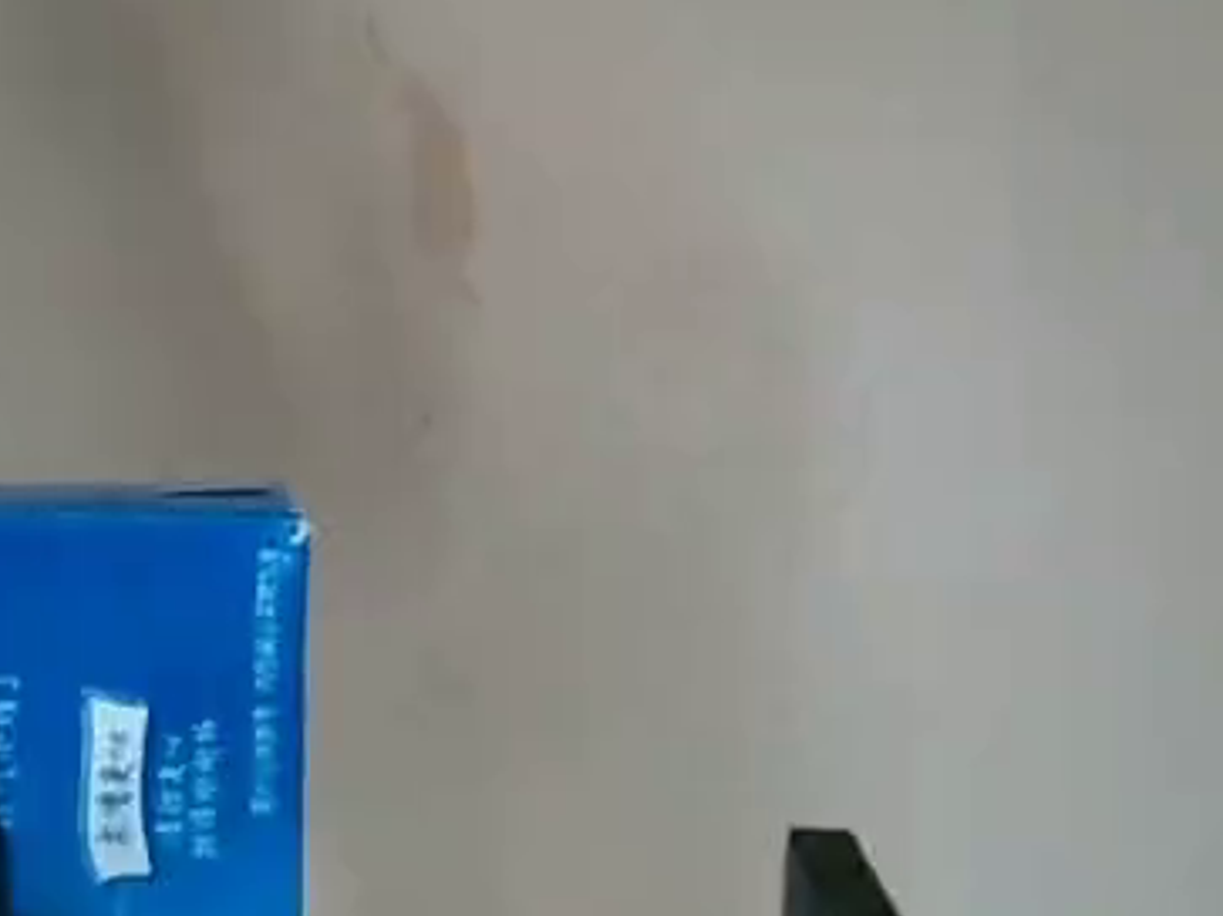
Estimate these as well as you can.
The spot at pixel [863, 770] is 0.000 metres above the table.
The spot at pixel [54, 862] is 0.318 metres above the table.
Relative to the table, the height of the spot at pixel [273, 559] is 0.297 metres.
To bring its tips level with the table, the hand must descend 0.321 metres.
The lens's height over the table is 0.434 metres.
